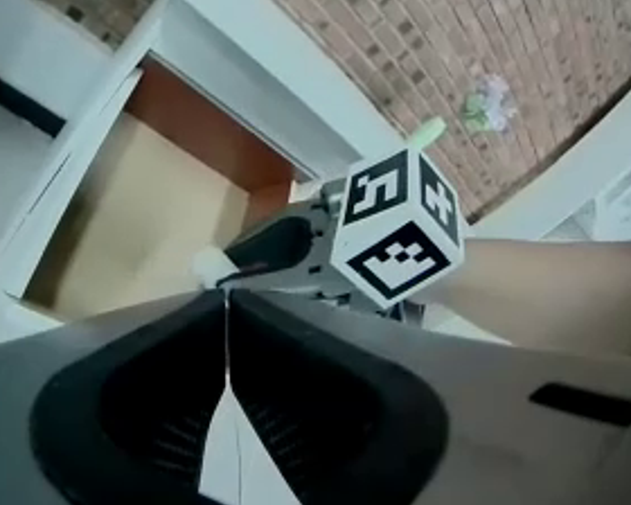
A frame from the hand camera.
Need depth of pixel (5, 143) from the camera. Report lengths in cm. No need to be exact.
68
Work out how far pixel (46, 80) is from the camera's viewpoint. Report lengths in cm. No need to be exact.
69
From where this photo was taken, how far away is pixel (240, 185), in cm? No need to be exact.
59
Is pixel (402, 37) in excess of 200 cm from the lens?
no
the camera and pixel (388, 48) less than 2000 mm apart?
yes
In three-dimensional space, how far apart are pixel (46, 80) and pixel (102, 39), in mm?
222
